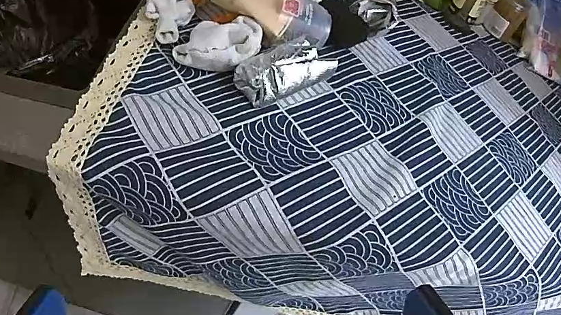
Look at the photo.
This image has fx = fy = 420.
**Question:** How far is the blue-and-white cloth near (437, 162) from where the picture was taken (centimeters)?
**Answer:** approx. 43.7 cm

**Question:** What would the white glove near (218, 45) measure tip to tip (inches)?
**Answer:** approx. 3.7 in

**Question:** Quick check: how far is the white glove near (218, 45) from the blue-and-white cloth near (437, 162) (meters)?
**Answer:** approx. 0.273 m

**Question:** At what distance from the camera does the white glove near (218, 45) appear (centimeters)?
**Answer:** approx. 41.2 cm

